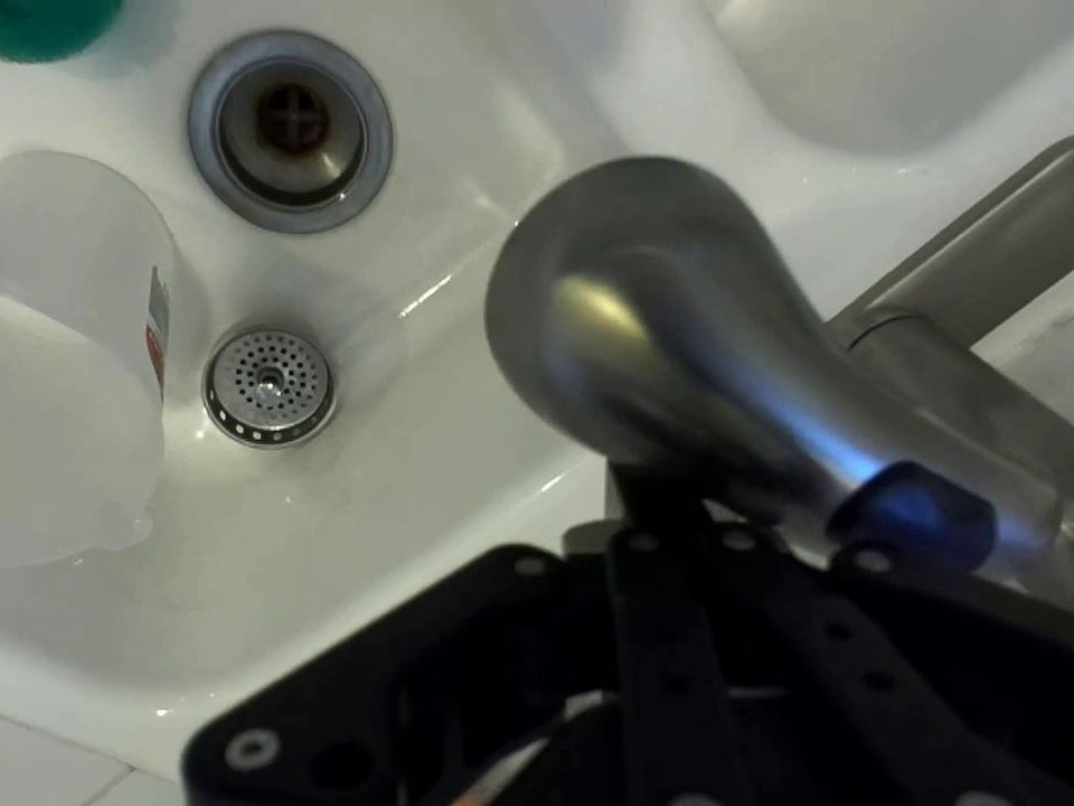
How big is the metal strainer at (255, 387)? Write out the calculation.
Physical size ≈ 8.0 cm
Edges: (204, 385), (332, 391)
Size in pixels = √((332 − 204)² + (391 − 385)²) = 128 px
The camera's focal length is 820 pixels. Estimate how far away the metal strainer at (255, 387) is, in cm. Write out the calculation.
Distance from the camera = focal length × physical size / size in pixels = 820 × 8.0 / 128 = 51.2 cm
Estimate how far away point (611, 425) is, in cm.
14.9
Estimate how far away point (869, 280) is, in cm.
36.6
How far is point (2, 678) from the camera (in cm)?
38.0
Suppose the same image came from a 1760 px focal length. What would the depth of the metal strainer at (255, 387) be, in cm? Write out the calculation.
Distance from the camera = focal length × physical size / size in pixels = 1760 × 8.0 / 128 = 110.0 cm
